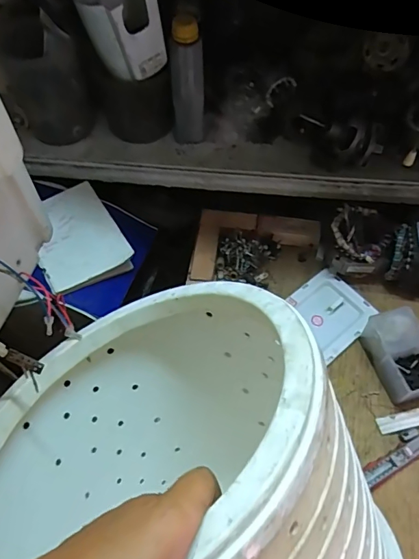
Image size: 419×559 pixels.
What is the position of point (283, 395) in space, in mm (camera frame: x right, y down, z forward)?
(45, 70, 263)

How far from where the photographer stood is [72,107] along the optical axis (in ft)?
2.657

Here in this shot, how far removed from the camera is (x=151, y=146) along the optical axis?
33.39 inches

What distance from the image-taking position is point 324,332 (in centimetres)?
73.6

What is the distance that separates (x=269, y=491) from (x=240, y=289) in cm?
19.1

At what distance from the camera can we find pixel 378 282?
775 mm

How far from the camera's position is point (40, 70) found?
29.72 inches

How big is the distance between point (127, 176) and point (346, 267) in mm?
450

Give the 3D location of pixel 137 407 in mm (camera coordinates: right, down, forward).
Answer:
(-86, 152, 515)

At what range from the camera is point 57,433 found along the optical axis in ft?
1.483

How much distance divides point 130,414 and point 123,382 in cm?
4.5

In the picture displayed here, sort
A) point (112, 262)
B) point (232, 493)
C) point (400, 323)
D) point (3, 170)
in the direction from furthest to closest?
point (112, 262) → point (400, 323) → point (3, 170) → point (232, 493)

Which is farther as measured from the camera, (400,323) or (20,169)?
(400,323)

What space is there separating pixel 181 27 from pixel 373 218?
0.455 m

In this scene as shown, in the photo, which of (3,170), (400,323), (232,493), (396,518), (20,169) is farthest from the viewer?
(400,323)

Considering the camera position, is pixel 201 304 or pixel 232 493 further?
pixel 201 304

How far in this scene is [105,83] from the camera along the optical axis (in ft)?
2.715

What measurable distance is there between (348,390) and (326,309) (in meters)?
0.142

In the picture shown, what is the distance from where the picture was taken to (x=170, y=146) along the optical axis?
85.2 centimetres

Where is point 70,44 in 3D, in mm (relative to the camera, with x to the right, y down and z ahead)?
(-239, -406, 749)

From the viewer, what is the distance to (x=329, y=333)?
734mm

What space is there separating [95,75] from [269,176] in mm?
385

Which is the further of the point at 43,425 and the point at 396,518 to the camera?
the point at 396,518
